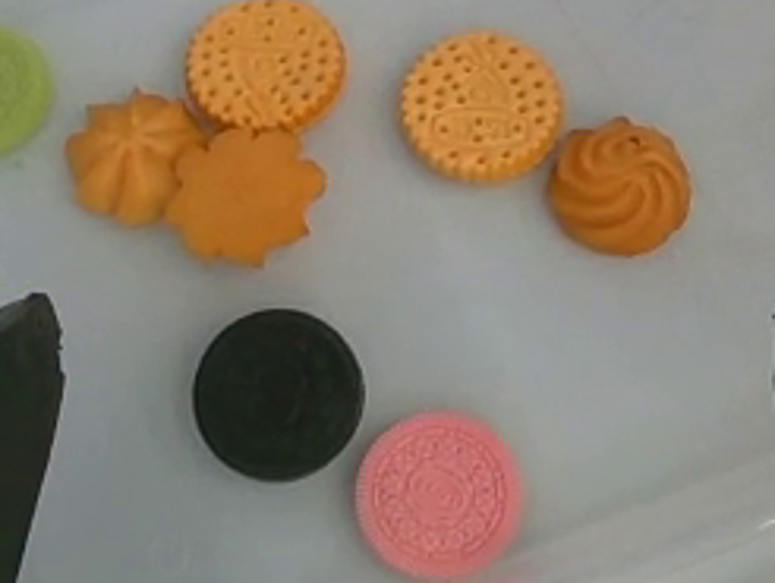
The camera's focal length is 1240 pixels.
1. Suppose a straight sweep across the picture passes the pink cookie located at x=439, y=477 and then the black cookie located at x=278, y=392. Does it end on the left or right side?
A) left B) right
A
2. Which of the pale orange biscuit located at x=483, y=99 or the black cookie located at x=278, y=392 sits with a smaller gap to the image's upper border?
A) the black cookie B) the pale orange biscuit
B
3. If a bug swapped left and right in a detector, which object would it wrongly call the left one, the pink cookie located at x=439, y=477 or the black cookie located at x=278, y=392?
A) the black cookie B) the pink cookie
B
